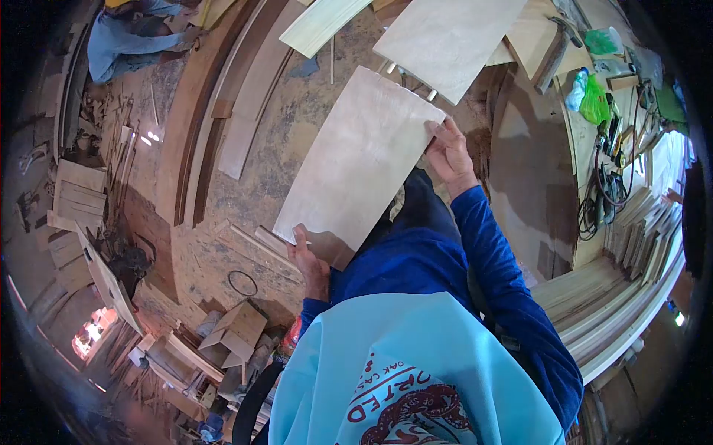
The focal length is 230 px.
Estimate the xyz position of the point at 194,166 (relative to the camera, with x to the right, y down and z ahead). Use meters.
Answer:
(-1.095, -0.372, 1.261)

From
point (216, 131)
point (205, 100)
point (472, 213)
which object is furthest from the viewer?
point (216, 131)

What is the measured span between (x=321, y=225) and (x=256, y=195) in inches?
45.04

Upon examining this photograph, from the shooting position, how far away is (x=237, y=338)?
144.9 centimetres

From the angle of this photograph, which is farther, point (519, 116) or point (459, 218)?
point (519, 116)

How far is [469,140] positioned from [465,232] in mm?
1056

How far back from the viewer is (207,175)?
4.536 ft

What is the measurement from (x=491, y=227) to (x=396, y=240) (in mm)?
219

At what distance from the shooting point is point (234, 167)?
137.6 cm

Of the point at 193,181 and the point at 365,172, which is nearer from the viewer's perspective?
the point at 365,172

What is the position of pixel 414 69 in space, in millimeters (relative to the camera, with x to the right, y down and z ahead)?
(117, -293, 359)

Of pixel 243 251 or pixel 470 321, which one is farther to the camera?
pixel 243 251

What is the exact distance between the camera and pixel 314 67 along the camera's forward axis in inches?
42.50

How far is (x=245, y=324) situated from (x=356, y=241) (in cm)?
158.2

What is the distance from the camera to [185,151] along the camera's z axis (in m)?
1.15

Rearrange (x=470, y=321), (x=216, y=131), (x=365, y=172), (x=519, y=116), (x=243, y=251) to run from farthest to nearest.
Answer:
(x=243, y=251) → (x=216, y=131) → (x=519, y=116) → (x=365, y=172) → (x=470, y=321)

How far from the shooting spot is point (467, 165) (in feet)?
1.23

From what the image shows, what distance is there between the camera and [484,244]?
351mm

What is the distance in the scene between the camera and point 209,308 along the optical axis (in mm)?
2136

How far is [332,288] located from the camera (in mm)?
501

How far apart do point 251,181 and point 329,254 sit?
1138 millimetres

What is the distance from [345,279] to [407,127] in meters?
0.35

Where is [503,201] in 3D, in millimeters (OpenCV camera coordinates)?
(869, -111, 1119)
